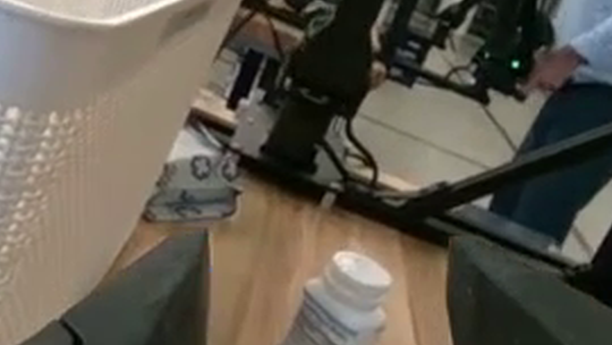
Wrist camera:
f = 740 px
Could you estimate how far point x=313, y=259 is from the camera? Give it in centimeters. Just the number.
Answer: 65.5
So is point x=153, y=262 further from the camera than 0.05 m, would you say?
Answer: yes
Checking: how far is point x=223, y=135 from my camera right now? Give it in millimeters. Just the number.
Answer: 817
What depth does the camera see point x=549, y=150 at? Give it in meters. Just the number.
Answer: 0.801
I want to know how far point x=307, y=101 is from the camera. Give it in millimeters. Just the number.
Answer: 783
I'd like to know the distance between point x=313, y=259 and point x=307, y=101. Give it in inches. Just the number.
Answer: 7.9
